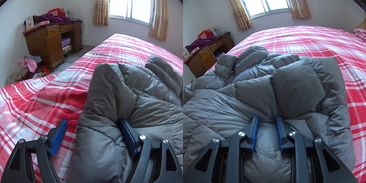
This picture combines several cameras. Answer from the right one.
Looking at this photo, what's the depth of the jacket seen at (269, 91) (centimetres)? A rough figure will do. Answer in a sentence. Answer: The jacket seen at (269, 91) appears at a camera distance of 12 centimetres.
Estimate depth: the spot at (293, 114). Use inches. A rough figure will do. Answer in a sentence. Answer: From where the picture was taken, the spot at (293, 114) is about 4 inches away.
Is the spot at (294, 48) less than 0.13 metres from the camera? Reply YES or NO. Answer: NO
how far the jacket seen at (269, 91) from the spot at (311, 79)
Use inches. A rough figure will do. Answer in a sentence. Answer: A string stretched from the jacket seen at (269, 91) to the spot at (311, 79) would measure 2 inches.
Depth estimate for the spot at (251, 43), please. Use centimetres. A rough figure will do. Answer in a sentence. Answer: Looking through the camera, the spot at (251, 43) is about 46 centimetres away.
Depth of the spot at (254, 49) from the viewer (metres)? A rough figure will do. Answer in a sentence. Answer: Relative to the camera, the spot at (254, 49) sits at a depth of 0.21 metres.
